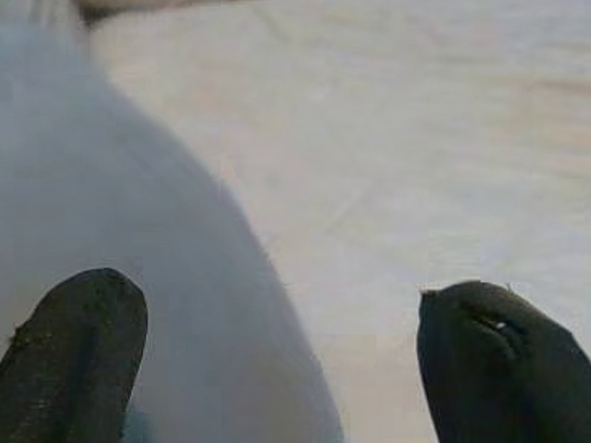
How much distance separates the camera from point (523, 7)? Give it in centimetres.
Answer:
Roughly 88.2 centimetres from the viewpoint.
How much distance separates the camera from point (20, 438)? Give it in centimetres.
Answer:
Roughly 6.0 centimetres from the viewpoint.
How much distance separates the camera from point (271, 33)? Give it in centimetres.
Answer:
Roughly 88.7 centimetres from the viewpoint.
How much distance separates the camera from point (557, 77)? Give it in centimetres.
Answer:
Roughly 68.8 centimetres from the viewpoint.
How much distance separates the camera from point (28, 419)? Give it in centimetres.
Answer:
Roughly 6.3 centimetres from the viewpoint.
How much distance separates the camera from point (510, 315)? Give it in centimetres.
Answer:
Roughly 8.7 centimetres from the viewpoint.
